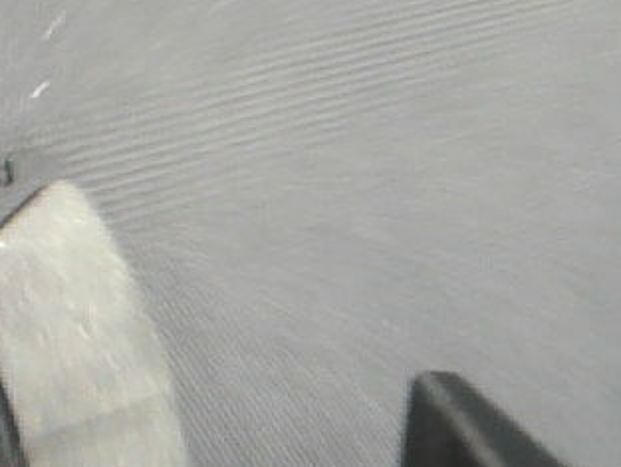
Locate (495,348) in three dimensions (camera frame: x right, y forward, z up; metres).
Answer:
(0.048, 0.268, -0.030)

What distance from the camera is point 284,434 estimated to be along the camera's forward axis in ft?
0.762

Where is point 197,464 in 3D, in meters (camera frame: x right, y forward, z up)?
(-0.025, 0.220, -0.051)

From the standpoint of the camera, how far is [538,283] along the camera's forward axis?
279 millimetres

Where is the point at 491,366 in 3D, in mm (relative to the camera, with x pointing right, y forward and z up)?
(47, 266, -35)

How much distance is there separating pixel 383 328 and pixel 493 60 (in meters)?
0.085

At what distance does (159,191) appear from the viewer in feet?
0.734

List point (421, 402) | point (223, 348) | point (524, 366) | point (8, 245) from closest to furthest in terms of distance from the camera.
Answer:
point (421, 402) → point (8, 245) → point (223, 348) → point (524, 366)

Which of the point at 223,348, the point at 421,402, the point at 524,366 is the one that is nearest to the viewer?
the point at 421,402

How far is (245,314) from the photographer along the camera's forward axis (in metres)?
0.231

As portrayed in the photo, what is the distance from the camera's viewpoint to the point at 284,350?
0.235m

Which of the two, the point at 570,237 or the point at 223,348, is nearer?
the point at 223,348

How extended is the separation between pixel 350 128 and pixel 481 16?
0.058 m

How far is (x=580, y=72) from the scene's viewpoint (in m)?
0.299

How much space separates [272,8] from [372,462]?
114 millimetres

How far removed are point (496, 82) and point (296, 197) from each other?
0.075 meters

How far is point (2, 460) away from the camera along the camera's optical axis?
0.194 metres

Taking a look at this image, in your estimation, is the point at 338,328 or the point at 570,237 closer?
the point at 338,328

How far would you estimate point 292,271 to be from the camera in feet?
0.785

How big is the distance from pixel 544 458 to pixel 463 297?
0.166 metres

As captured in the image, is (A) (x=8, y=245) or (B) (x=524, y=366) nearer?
(A) (x=8, y=245)

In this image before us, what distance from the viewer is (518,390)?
270mm

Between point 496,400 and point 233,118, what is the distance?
4.01 inches
